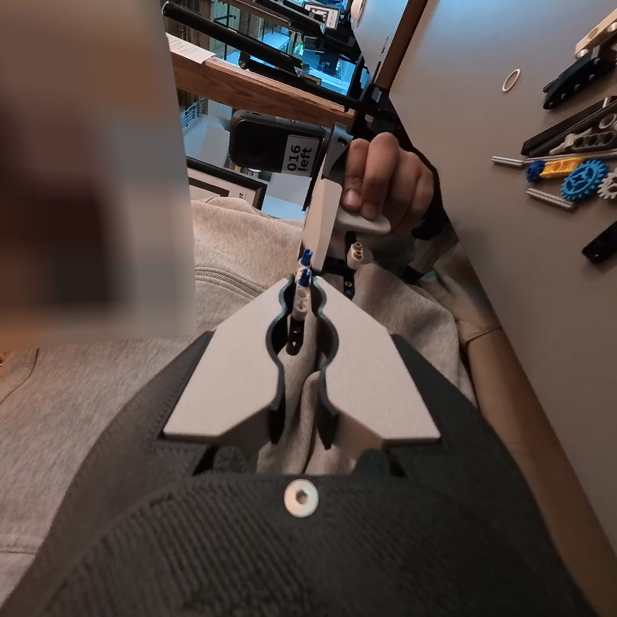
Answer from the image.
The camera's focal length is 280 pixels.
Query: Range to the spot at x=252, y=326? Answer in cm.
Result: Around 9.7 centimetres.
Query: Please report the distance between the lens and the spot at x=465, y=256. Answer in cm.
Result: It's 31.4 centimetres away.
Query: The spot at x=196, y=414 from the spot at x=418, y=578, distance? Answer in cm.
Result: Straight line: 5.2 centimetres.
